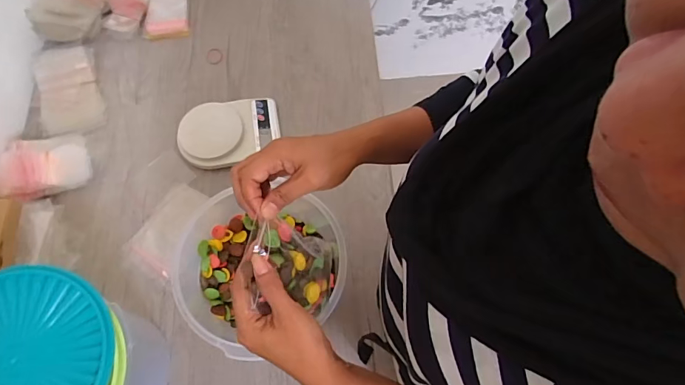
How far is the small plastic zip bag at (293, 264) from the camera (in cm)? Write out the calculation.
Endpoints: (265, 222), (265, 315)
Real span ≈ 9.6 cm
Span in the image = 315 − 222 = 93 px
Focal length ≈ 420 px
Distance = focal length × real span ÷ span in the image = 420 × 9.6 ÷ 93 = 43.4 cm
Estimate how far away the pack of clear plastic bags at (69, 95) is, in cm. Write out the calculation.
Endpoints: (63, 47), (74, 132)
Real span ≈ 16.6 cm
Span in the image = √((74 − 63)² + (132 − 47)²) = 86 px
Distance = focal length × real span ÷ span in the image = 420 × 16.6 ÷ 86 = 81.1 cm
